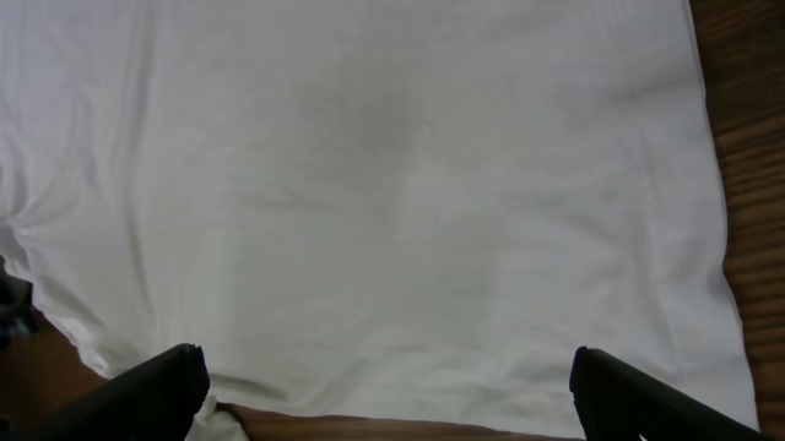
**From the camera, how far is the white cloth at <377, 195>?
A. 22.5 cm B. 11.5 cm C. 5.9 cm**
A.

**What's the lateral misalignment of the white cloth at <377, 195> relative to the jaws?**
0.7 cm left

